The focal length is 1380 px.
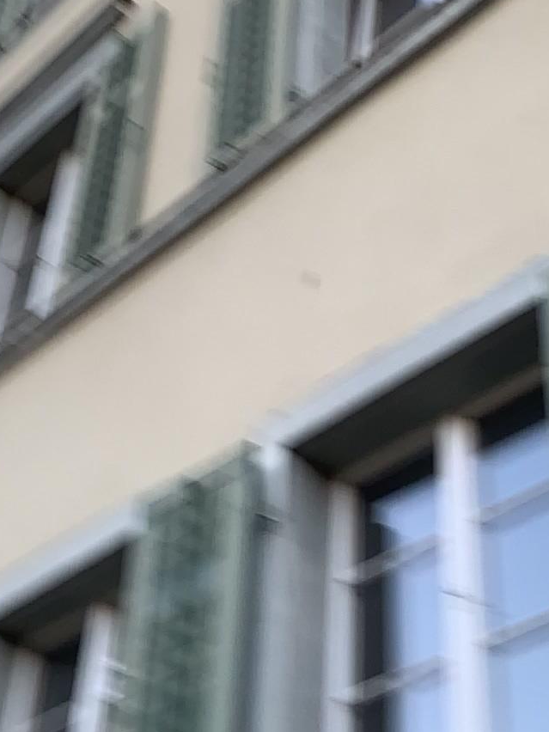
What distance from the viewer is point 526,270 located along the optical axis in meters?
3.59

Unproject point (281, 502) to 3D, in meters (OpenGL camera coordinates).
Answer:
(0.02, -0.38, -3.82)

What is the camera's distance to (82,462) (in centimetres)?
498

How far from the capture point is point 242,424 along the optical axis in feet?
14.0

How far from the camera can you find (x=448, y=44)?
14.8 feet

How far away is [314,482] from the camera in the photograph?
3963 mm

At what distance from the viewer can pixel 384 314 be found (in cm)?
400

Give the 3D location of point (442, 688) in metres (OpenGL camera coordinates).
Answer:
(0.41, -0.79, -3.37)

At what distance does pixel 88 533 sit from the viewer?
4.66 meters

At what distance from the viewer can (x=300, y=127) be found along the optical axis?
4.87 metres

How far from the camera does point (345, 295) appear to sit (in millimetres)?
4209
